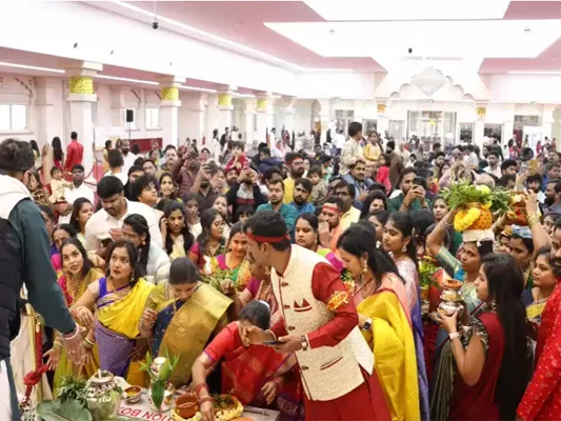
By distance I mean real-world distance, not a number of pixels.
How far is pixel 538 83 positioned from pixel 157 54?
14.1 meters

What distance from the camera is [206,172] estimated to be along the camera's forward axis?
6.48 meters

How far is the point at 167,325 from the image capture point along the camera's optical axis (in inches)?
122

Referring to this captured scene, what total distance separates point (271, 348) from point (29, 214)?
1235 millimetres

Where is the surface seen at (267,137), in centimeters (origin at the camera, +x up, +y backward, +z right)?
(198, -1697, -34)

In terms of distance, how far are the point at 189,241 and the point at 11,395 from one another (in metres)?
2.11

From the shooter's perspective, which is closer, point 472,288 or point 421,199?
point 472,288

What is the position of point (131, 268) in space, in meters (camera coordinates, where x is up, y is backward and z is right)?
(-0.30, -3.27, -0.78)

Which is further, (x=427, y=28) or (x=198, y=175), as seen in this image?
(x=427, y=28)

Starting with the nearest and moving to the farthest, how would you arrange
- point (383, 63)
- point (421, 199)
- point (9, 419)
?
1. point (9, 419)
2. point (421, 199)
3. point (383, 63)

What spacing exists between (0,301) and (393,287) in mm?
1668

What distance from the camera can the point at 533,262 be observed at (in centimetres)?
362

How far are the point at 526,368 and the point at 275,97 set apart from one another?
676 inches

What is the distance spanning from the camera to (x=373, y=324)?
2852 mm

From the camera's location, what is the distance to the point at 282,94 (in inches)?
788

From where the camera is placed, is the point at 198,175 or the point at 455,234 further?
the point at 198,175

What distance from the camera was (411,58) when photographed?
19227 millimetres

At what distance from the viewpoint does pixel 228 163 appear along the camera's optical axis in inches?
350

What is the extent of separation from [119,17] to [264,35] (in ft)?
11.0

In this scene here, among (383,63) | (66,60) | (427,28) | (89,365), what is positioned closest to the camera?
(89,365)

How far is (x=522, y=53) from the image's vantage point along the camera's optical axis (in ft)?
50.3

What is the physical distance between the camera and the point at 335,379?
2.54 meters

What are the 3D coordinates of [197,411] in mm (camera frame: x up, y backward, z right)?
(-840, -2629, -348)
